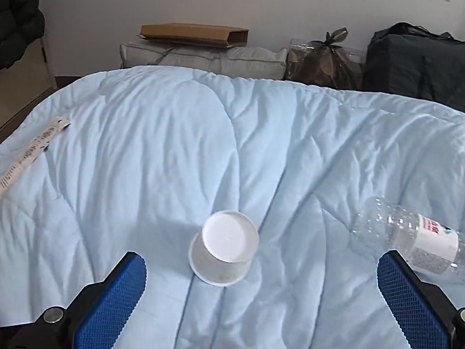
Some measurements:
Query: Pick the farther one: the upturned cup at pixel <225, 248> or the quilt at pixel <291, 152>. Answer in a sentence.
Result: Between the upturned cup at pixel <225, 248> and the quilt at pixel <291, 152>, the more distant from the lens is the quilt.
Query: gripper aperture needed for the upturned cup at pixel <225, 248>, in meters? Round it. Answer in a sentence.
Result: The breadth of the upturned cup at pixel <225, 248> is about 0.05 meters.
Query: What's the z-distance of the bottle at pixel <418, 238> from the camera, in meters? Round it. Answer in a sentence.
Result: The bottle at pixel <418, 238> lies at roughly 0.27 meters from the camera.
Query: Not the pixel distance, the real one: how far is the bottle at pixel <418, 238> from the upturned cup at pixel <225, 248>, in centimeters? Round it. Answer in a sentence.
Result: The segment joining the bottle at pixel <418, 238> and the upturned cup at pixel <225, 248> has a length of 20 centimeters.
